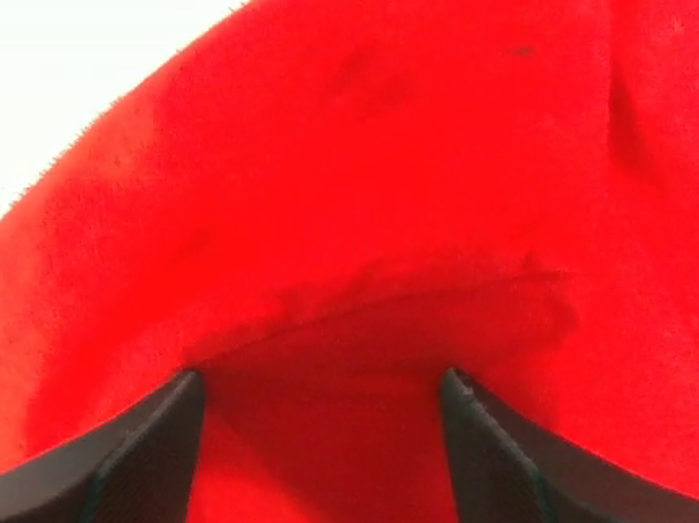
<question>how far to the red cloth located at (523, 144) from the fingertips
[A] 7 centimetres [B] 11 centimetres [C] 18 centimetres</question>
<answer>A</answer>
